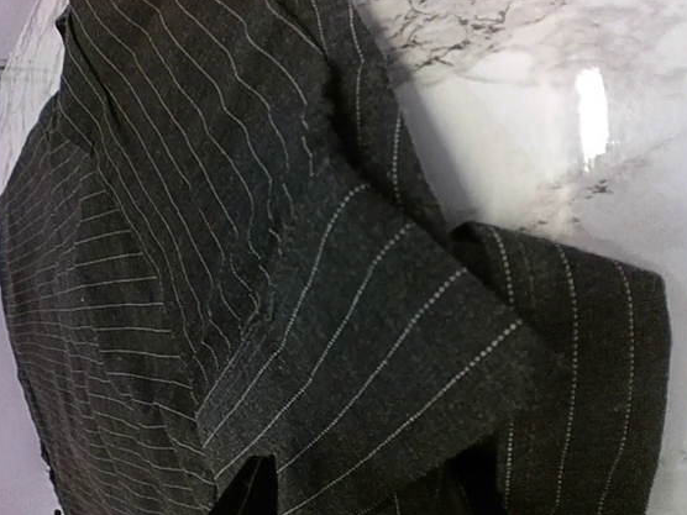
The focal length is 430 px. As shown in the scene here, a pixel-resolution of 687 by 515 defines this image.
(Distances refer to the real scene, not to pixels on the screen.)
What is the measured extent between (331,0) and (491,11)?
0.132 ft

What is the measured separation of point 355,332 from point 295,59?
0.219 feet

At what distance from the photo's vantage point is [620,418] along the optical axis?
64 millimetres

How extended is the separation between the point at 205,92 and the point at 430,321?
0.10 m

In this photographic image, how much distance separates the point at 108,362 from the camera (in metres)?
0.20

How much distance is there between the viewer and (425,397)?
70mm

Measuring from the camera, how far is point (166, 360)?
0.538ft

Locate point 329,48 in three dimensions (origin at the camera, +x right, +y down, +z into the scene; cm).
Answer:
(-0.3, -5.0, 9.5)

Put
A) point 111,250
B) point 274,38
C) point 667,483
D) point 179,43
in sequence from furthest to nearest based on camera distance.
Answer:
1. point 111,250
2. point 179,43
3. point 274,38
4. point 667,483

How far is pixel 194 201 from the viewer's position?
0.13 meters

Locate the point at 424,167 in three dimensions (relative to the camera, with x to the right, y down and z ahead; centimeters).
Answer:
(1.9, -2.1, 9.5)

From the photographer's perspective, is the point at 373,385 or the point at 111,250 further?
the point at 111,250

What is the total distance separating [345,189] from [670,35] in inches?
2.91

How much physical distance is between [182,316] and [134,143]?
7.4cm

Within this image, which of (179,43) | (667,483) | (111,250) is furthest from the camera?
(111,250)

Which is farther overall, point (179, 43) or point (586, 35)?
point (179, 43)

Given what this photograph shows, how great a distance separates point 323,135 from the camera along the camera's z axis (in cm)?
9.3

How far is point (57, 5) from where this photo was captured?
27.4cm

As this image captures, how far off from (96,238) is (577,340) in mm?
210

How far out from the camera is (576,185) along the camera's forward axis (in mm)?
75

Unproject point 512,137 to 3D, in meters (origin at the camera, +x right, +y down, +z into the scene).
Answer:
(0.035, -0.025, 0.082)

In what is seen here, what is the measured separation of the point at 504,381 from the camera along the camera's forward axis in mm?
61

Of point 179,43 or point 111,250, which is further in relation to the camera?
point 111,250
